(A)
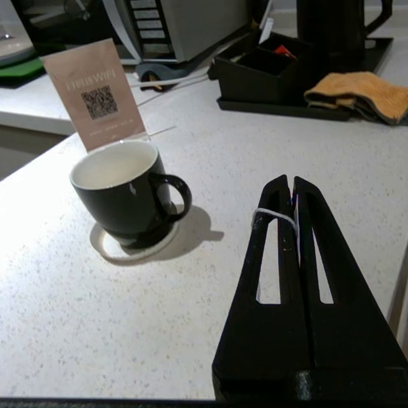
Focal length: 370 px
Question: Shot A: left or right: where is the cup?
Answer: left

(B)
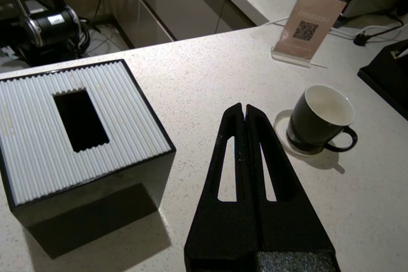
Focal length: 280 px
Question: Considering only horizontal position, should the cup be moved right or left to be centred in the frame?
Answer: left

